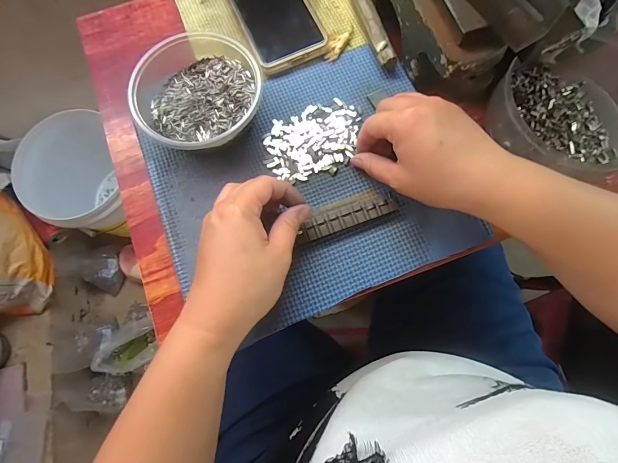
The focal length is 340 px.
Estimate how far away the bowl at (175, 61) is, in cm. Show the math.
Edges: (127, 91), (261, 90)
Real size ≈ 12.4 cm
Size in pixels = √((261 − 127)² + (91 − 90)²) = 134 px
Depth = focal length × real size / size in pixels = 340 × 12.4 / 134 = 31.5 cm
